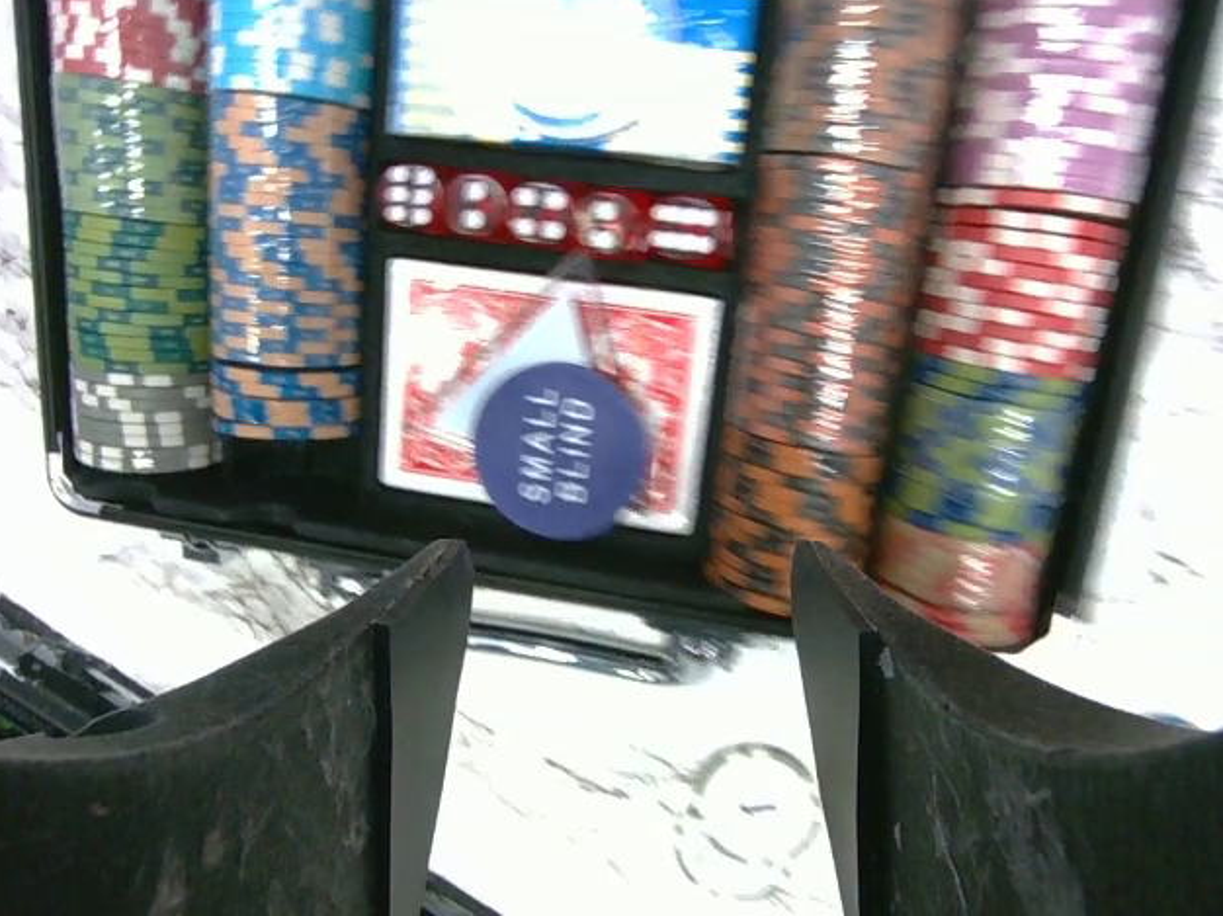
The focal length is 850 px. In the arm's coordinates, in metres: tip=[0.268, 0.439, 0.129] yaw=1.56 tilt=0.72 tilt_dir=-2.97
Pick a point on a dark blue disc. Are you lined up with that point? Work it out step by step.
Dark blue disc: pixel (559, 422)
Going straight down, the gripper lands at: (694, 471)
Offset right in the picture ≈ -0.033 m
Offset up in the picture ≈ 0.015 m
Picture right, in the arm's axes = (cos(yaw), sin(yaw)) = (cos(1.56), sin(1.56)) = (0.011, 1.000)
Picture up, in the arm's axes = (-sin(yaw), cos(yaw)) = (-1.000, 0.011)
Move = offset right * picture right + offset up * picture up = -0.033 * (0.011, 1.000) + 0.015 * (-1.000, 0.011) = (-0.015, -0.033) m
New position = tip + move = (0.268, 0.439) + (-0.015, -0.033) = (0.253, 0.406) m
Distance to move = sqrt((-0.015)^2 + (-0.033)^2) = 0.036 m
Lined up (within 0.02 m)? 0.036 >= 0.02, so no
